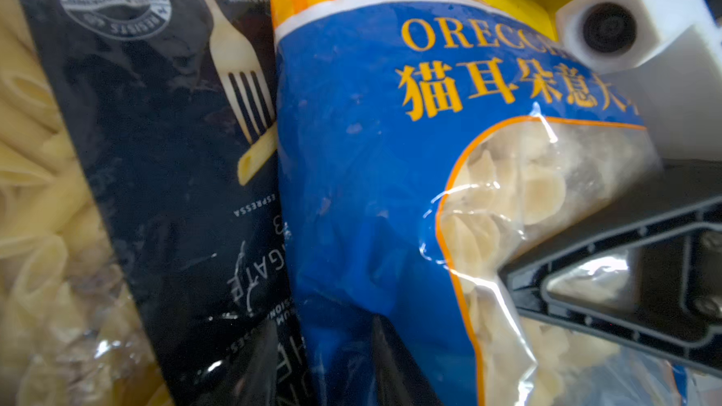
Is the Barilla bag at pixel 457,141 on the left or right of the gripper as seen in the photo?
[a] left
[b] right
b
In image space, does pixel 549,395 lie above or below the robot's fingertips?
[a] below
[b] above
a
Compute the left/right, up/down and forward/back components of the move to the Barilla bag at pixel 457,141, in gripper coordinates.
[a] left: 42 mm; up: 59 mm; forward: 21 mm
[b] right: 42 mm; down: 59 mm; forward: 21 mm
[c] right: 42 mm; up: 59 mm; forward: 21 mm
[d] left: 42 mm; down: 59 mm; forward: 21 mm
c
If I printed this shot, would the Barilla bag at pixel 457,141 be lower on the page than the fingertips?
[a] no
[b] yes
a
